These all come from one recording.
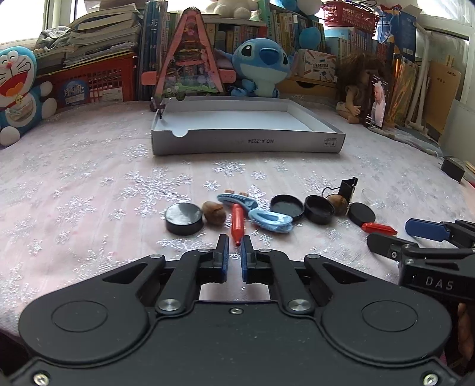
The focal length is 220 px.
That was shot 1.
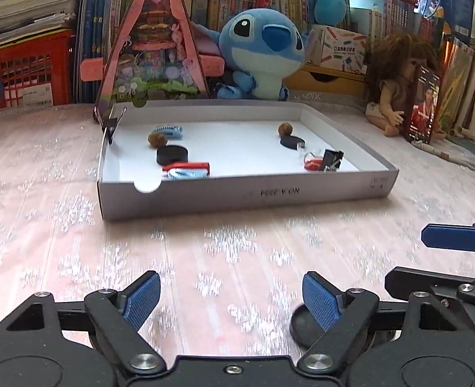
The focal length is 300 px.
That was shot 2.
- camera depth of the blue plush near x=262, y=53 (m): 0.417
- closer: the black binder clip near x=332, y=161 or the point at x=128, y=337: point at x=128, y=337
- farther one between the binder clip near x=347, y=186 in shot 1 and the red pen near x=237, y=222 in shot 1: binder clip
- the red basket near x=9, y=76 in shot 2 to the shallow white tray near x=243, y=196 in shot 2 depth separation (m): 0.133
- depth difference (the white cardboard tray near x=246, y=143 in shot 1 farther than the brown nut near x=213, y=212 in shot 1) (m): 0.111
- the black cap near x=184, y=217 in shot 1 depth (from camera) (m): 0.179
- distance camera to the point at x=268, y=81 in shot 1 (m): 0.490
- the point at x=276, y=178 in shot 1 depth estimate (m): 0.259
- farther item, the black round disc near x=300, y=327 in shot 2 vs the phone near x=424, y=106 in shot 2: phone
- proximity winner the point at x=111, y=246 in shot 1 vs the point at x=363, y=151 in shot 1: point at x=111, y=246 in shot 1
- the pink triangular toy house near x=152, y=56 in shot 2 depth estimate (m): 0.391
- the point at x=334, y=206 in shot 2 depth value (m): 0.275
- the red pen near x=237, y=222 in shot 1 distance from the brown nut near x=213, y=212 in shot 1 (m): 0.022
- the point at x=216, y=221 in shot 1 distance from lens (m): 0.186
